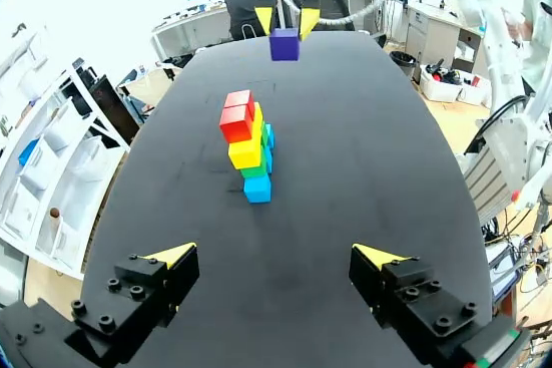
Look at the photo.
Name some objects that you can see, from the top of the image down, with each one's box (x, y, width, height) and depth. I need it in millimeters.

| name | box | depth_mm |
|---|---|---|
| black trash can | [390, 51, 27, 27] | 1524 |
| white storage bin | [420, 65, 42, 37] | 1366 |
| red cube | [224, 90, 30, 29] | 243 |
| yellow cube | [228, 102, 35, 67] | 232 |
| red cube | [219, 105, 33, 38] | 218 |
| green cube | [240, 147, 27, 31] | 264 |
| blue cube | [243, 174, 28, 30] | 269 |

